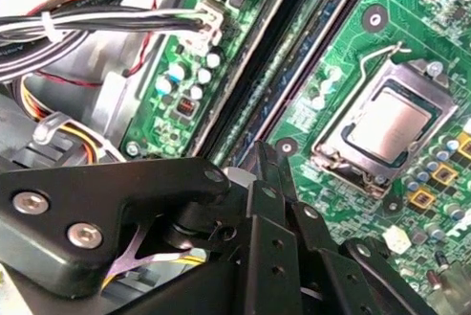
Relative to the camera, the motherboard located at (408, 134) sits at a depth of 196 mm.
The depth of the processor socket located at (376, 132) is 197 mm.
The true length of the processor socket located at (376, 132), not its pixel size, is 67 mm.
